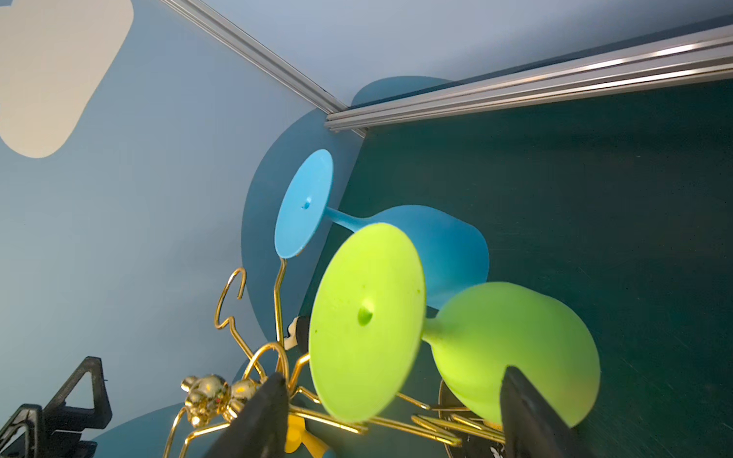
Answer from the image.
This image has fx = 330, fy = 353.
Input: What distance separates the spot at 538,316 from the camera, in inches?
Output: 7.3 in.
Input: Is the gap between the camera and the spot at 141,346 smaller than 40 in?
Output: Yes.
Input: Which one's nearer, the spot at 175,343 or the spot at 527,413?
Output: The spot at 527,413.
